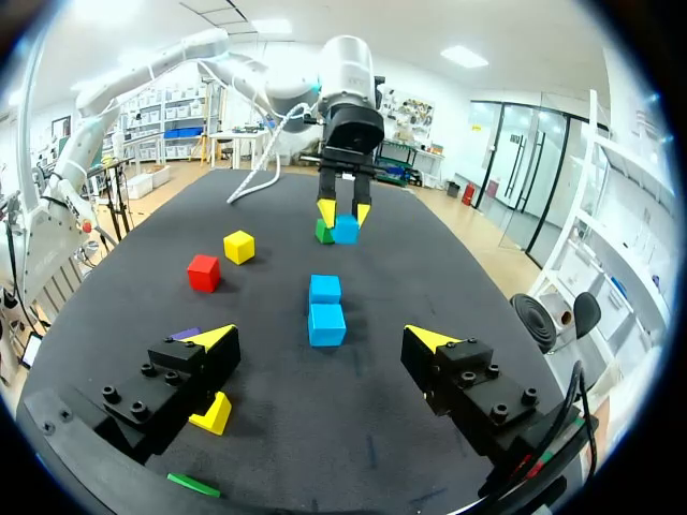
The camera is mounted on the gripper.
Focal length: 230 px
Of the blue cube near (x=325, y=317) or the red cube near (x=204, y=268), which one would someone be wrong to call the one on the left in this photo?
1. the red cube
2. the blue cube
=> 2
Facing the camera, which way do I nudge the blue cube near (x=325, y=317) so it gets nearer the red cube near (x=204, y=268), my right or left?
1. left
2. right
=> 2
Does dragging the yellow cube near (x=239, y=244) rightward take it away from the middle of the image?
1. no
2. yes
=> 1
